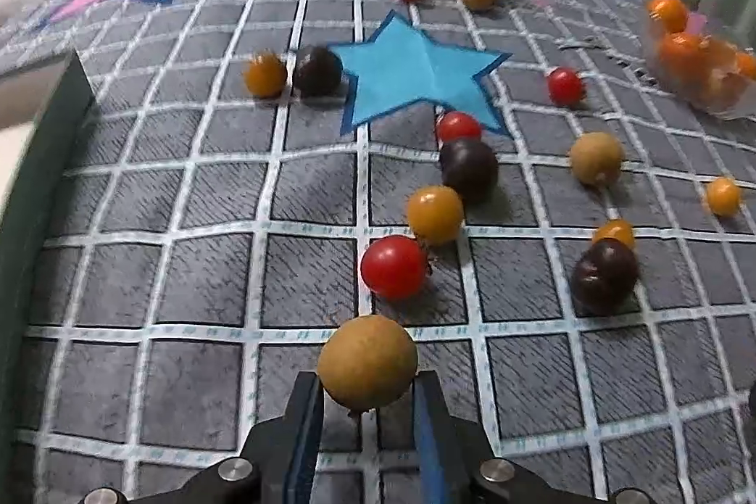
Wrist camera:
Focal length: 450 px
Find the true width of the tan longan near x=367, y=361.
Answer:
0.027 m
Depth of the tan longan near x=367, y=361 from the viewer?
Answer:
0.113 m
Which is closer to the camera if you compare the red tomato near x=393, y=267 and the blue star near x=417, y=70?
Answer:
The red tomato
